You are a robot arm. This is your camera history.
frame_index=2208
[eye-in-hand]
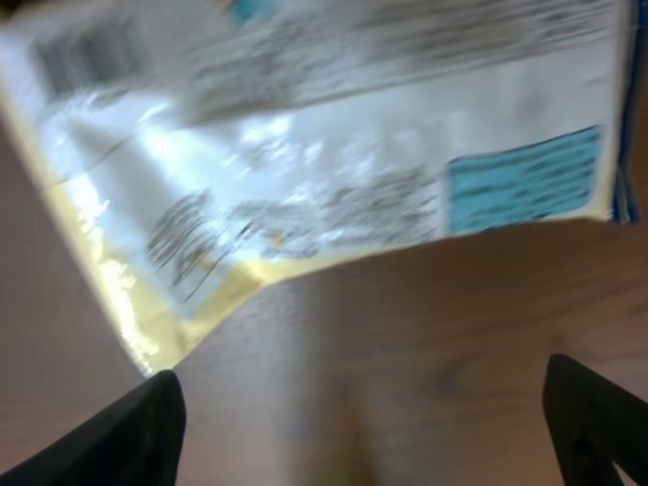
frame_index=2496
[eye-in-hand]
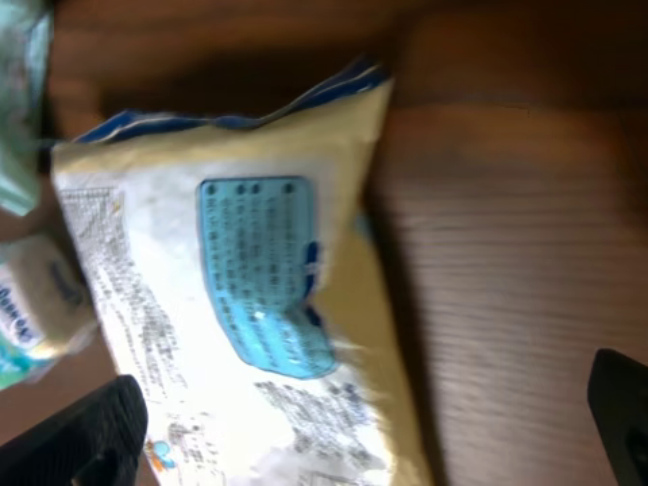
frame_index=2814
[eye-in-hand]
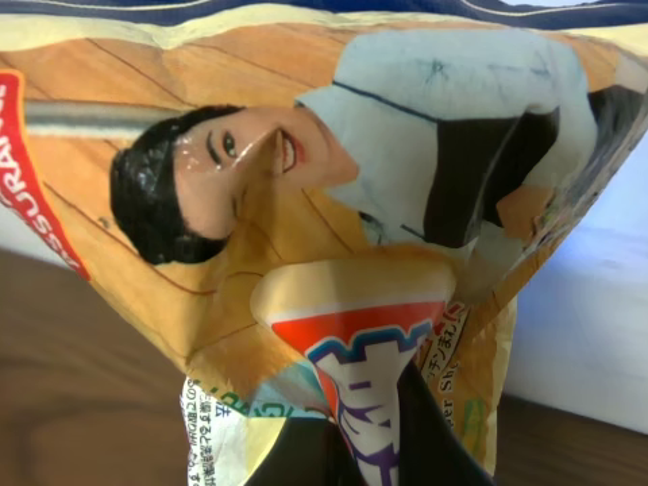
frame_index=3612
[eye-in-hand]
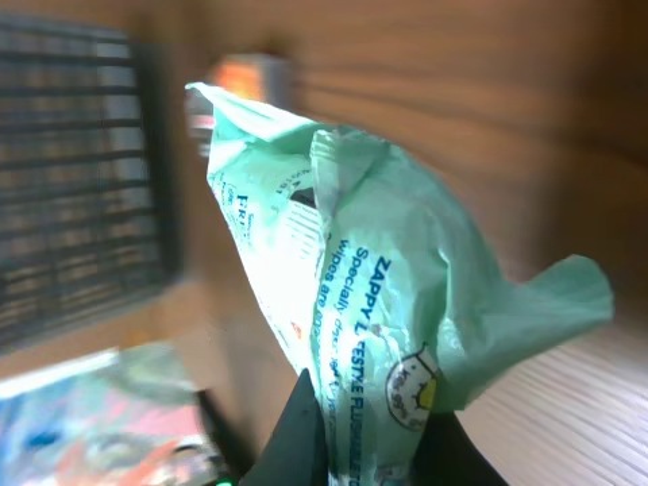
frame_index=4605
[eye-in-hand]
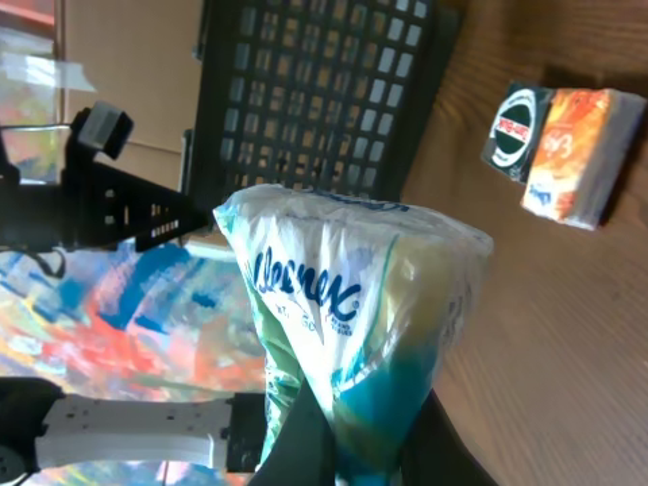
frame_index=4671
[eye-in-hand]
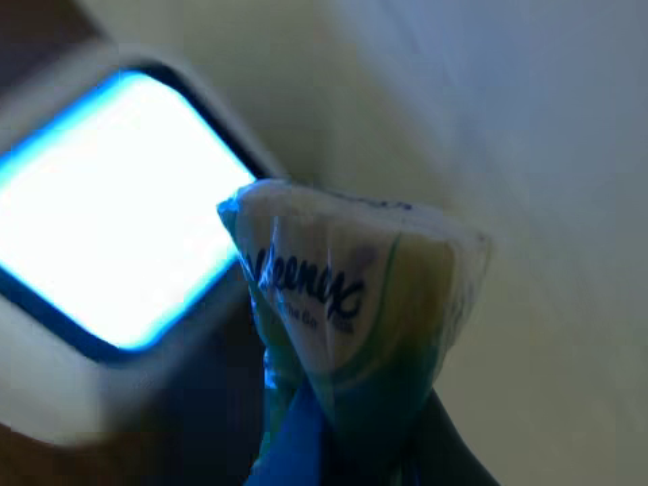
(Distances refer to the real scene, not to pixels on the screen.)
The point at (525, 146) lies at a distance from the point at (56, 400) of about 22.6 cm.
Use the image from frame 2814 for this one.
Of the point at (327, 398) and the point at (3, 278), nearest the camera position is the point at (327, 398).
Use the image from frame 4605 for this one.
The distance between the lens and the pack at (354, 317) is 7.0 cm.
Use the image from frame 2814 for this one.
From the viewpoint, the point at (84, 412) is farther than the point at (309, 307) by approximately 20.1 cm.
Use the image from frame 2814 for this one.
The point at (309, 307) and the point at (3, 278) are 36.4 cm apart.
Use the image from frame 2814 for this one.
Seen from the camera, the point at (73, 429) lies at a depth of 26.2 cm.
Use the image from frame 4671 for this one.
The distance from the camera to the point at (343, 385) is 6.8 cm.
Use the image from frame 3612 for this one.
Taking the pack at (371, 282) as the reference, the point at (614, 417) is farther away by 6.5 cm.
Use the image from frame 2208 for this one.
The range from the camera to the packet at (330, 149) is 18.2 cm.
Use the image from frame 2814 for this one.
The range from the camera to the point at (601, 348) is 24.0 cm.
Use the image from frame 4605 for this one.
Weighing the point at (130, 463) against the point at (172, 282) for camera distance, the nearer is the point at (172, 282).
